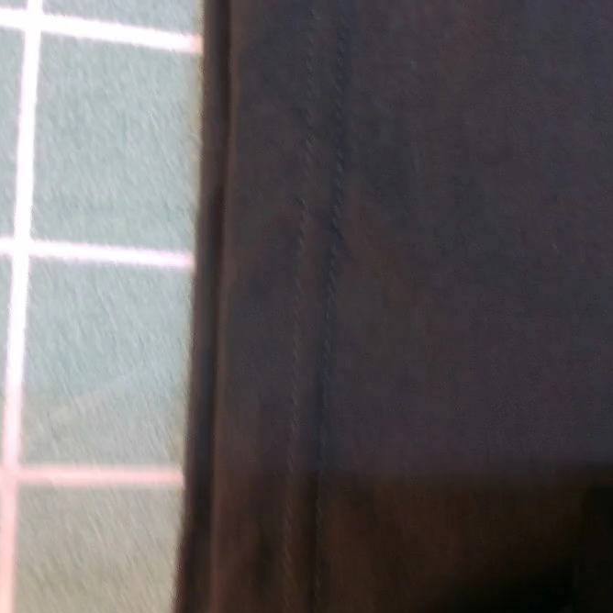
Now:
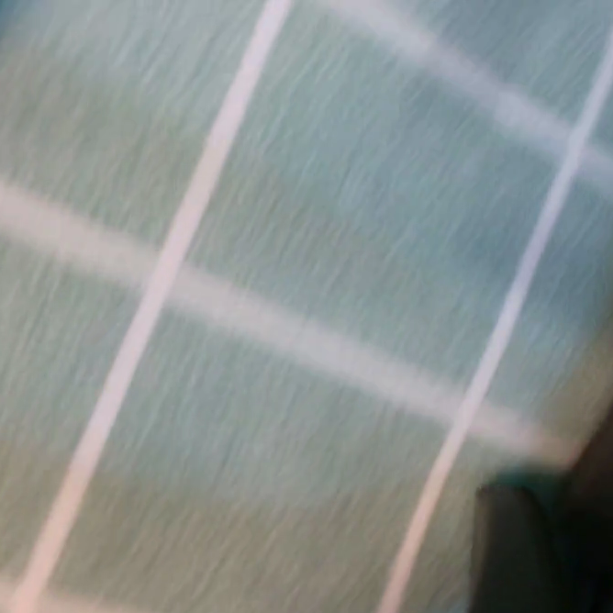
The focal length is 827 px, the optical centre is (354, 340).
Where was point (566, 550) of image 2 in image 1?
on the gripper
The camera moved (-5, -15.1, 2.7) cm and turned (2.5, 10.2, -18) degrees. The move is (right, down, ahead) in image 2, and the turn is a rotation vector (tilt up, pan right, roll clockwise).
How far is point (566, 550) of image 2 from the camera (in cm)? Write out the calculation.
In image 1: it moves with the camera, so can't triangulate
Depth by eye ≈ 9.5 cm
